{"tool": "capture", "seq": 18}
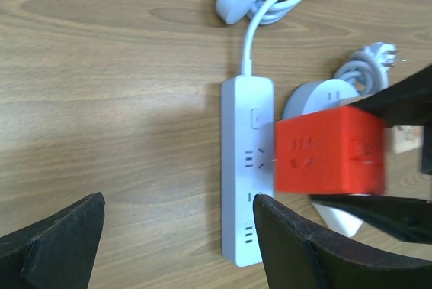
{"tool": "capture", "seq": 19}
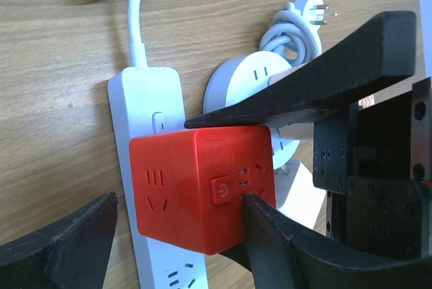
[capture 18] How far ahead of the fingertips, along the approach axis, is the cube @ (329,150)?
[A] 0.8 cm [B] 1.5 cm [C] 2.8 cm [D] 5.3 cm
D
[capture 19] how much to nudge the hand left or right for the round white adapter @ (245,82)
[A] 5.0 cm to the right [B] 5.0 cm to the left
A
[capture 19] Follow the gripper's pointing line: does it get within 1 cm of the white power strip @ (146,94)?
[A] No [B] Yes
A
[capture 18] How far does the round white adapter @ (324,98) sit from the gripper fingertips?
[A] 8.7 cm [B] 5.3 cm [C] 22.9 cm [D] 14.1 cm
C
